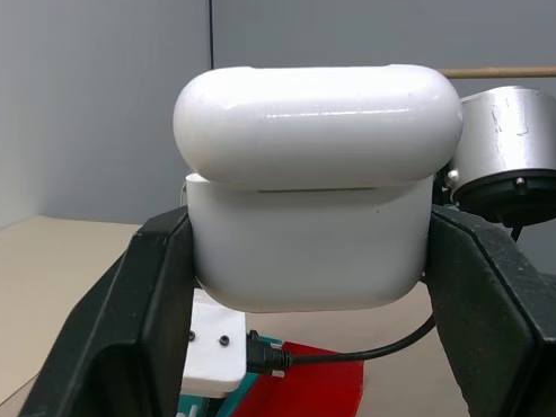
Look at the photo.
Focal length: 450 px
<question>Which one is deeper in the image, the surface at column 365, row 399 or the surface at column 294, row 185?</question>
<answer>The surface at column 365, row 399</answer>
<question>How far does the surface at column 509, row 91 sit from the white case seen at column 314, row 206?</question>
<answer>8.7 inches</answer>
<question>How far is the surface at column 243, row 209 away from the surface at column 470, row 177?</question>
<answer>7.9 inches</answer>
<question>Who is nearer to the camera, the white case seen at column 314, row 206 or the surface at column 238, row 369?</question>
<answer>The white case seen at column 314, row 206</answer>
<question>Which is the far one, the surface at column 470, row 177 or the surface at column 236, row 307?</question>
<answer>The surface at column 470, row 177</answer>
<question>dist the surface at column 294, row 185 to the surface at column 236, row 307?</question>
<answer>1.2 inches</answer>
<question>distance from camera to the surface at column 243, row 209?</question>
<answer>3.4 inches</answer>
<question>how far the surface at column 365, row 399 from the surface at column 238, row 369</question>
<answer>6.0 inches</answer>
